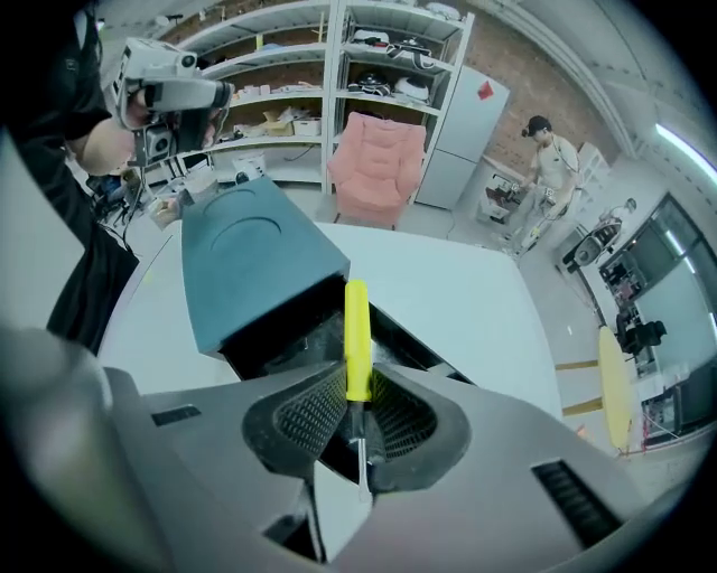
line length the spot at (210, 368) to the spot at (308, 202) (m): 1.9
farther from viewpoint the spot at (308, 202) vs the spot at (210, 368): spot at (308, 202)
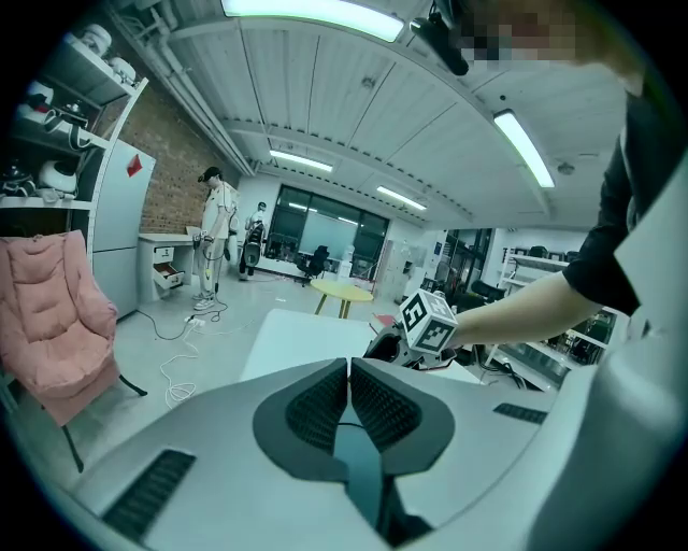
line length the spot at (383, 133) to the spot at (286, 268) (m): 3.8
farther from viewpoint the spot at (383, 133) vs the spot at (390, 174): spot at (390, 174)
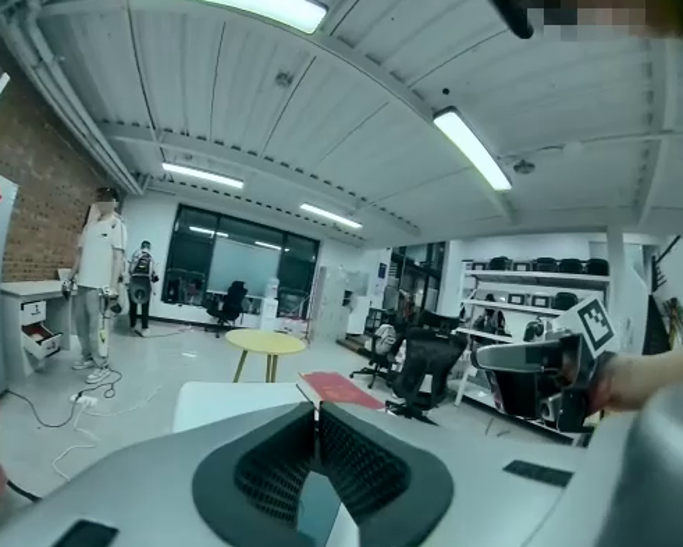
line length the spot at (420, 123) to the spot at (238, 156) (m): 2.3
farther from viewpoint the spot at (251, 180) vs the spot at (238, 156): spot at (251, 180)
